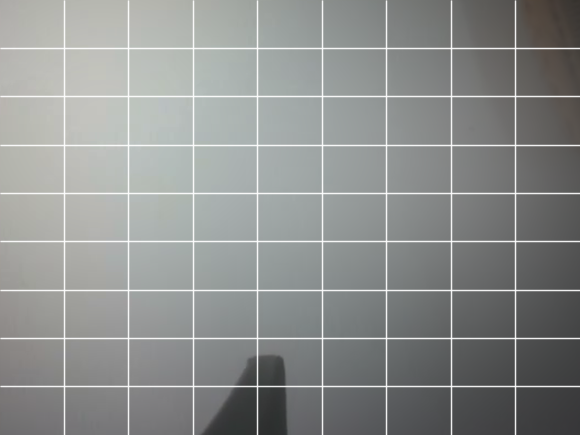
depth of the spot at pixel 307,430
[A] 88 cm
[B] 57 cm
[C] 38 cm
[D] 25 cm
C
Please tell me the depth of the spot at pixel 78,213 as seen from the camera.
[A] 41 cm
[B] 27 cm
A
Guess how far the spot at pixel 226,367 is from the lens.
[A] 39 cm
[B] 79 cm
A
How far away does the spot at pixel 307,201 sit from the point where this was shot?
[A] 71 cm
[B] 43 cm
B
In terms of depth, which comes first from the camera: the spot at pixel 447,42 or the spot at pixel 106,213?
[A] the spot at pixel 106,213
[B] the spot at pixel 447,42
A
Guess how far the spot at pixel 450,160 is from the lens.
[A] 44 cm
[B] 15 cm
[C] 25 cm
A
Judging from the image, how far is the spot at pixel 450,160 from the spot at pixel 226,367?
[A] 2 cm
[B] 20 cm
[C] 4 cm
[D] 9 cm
B
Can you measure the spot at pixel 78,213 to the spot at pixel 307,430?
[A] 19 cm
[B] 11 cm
A
